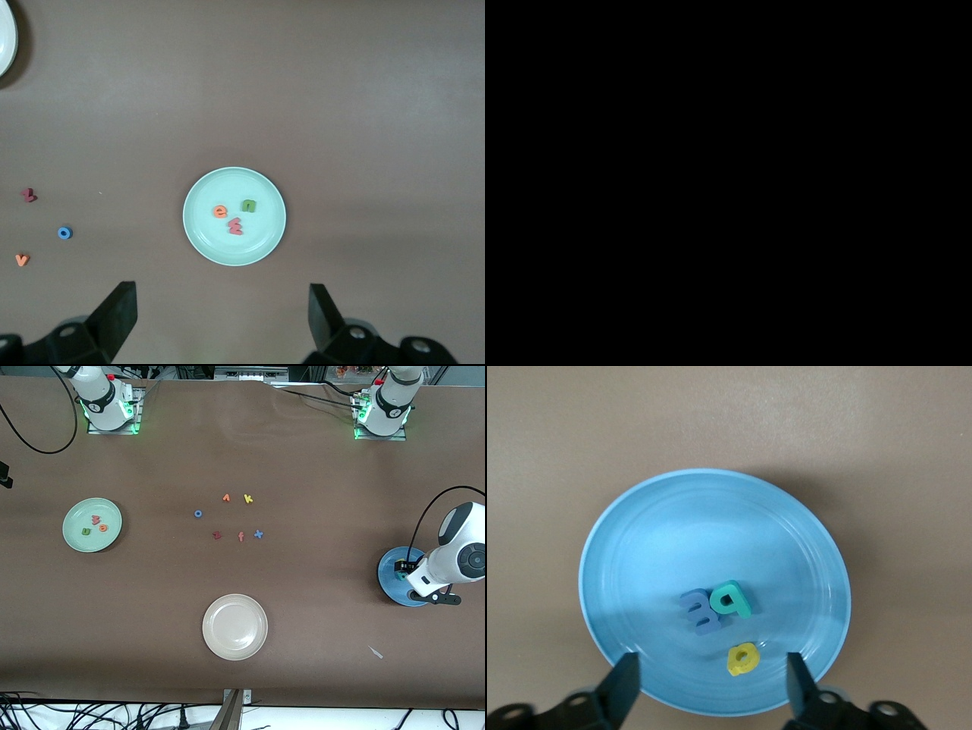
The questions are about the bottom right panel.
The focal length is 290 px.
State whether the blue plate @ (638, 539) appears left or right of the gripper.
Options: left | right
left
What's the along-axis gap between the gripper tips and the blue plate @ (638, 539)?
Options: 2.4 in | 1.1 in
2.4 in
